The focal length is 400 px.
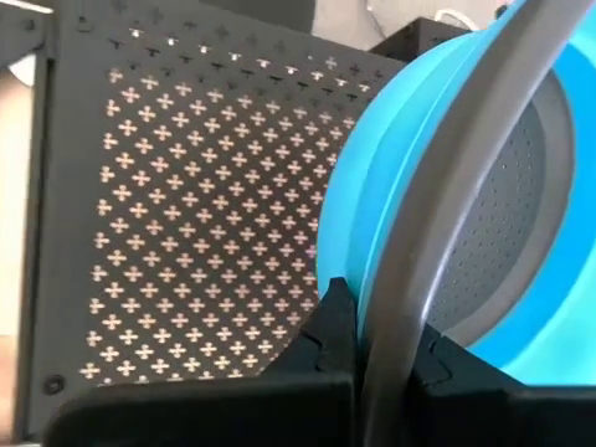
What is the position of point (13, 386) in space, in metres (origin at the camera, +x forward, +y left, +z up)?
(0.291, 0.201, -0.115)

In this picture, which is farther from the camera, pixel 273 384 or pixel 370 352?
pixel 370 352

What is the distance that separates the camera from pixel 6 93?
0.29 metres

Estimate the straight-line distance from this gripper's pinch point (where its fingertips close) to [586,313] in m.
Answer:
0.12

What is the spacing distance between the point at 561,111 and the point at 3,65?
0.33 m

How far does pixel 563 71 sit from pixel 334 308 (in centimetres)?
13.2

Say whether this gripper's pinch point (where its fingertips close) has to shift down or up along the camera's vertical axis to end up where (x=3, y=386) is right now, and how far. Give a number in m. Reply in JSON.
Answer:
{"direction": "down", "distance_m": 0.094}

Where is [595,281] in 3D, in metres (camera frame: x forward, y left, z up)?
(0.167, -0.131, -0.025)

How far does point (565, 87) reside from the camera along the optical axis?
150 millimetres

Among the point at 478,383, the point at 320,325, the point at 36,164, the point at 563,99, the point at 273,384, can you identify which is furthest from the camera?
the point at 36,164

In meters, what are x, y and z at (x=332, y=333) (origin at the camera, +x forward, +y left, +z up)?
(0.074, -0.006, -0.020)

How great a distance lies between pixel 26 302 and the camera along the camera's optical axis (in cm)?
28.8

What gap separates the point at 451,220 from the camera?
65mm

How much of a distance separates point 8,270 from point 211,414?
32.0 cm

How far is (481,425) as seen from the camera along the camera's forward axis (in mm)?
41

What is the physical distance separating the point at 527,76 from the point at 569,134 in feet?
0.41

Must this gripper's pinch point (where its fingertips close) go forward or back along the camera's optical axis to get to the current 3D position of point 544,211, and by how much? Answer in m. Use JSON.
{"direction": "forward", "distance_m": 0.064}

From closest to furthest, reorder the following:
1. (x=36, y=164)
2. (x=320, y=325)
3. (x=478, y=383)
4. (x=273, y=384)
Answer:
(x=273, y=384), (x=478, y=383), (x=320, y=325), (x=36, y=164)

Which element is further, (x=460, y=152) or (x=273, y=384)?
(x=460, y=152)

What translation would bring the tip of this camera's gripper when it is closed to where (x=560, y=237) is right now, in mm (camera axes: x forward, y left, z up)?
(66, -103, 14)

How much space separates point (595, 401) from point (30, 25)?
35.1cm

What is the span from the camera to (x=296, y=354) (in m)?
0.07

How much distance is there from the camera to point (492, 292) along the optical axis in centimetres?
17.5

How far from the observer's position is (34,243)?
0.29 meters

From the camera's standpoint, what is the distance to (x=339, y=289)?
100mm

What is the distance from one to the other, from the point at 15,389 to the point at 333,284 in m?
0.29

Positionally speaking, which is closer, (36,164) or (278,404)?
(278,404)
